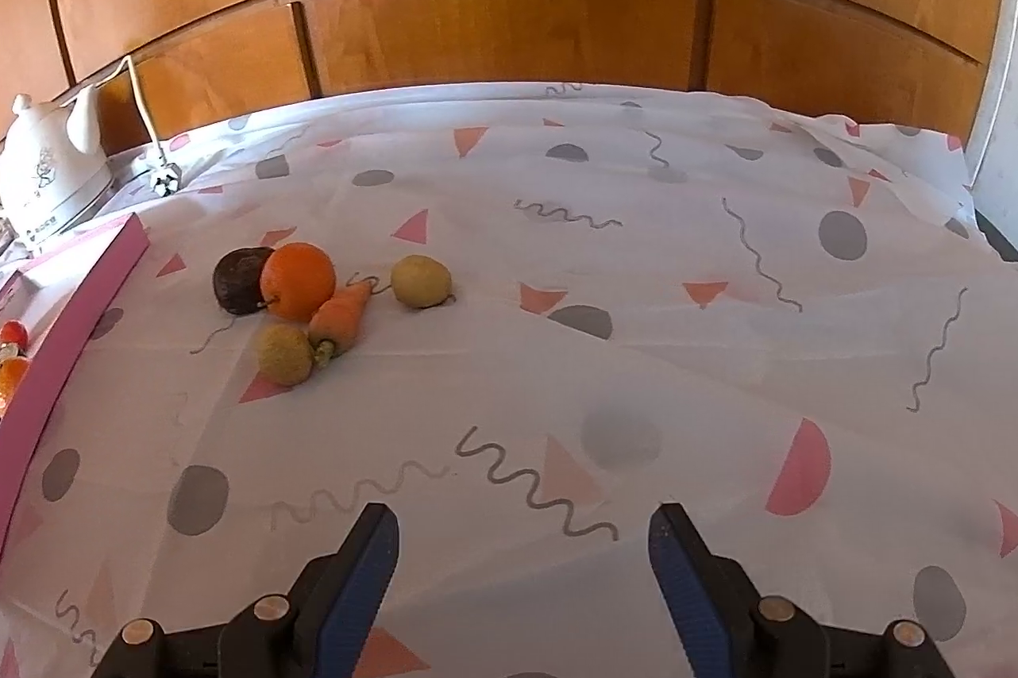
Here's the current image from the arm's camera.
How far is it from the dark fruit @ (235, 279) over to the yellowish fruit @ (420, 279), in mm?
104mm

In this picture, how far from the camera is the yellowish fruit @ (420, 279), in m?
0.219m

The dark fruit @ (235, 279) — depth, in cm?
22.1cm

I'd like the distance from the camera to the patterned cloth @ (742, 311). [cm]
21.5cm

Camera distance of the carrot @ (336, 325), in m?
0.200m

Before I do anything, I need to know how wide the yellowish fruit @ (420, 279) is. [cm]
2.9cm

